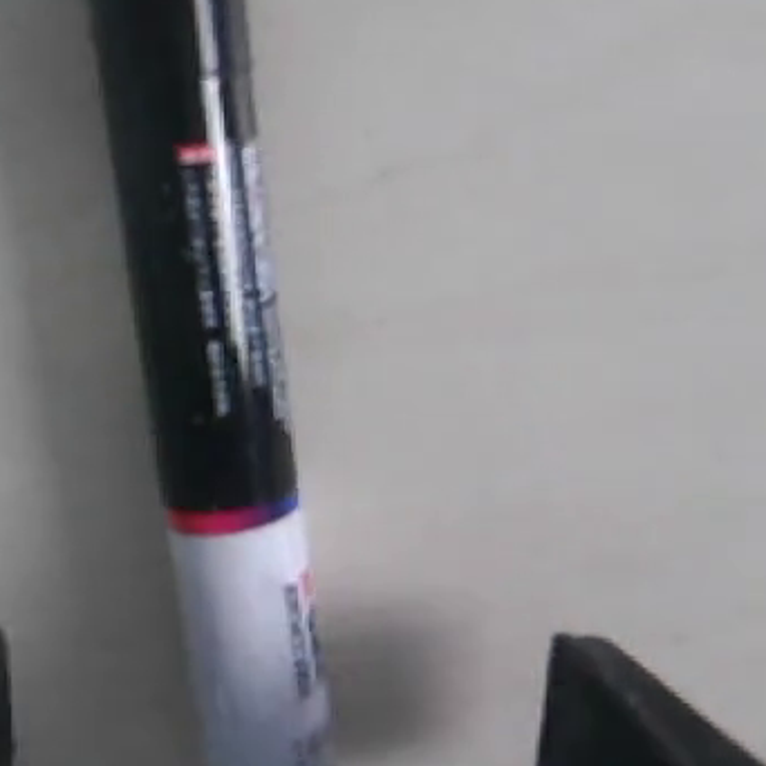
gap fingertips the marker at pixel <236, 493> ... 3 centimeters.
